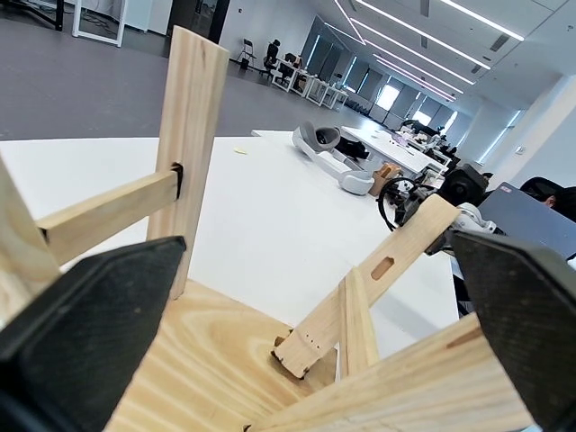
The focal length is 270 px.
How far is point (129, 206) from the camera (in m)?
0.162
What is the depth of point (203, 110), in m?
0.185
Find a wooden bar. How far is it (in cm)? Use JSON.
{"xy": [73, 229], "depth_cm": 13.0}
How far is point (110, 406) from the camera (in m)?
0.061
